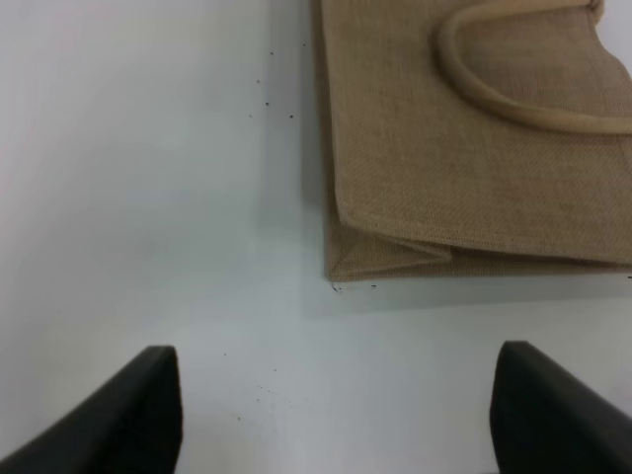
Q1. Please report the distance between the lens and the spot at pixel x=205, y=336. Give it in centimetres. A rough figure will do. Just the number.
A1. 36

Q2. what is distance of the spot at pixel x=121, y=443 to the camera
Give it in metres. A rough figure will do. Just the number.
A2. 0.09

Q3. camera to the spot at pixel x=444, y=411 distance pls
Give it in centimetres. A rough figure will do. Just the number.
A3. 34

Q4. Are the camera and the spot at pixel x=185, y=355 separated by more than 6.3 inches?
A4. Yes.

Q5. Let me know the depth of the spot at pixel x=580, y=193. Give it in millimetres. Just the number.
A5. 393

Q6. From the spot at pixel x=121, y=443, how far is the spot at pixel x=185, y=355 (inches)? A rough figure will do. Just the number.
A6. 10

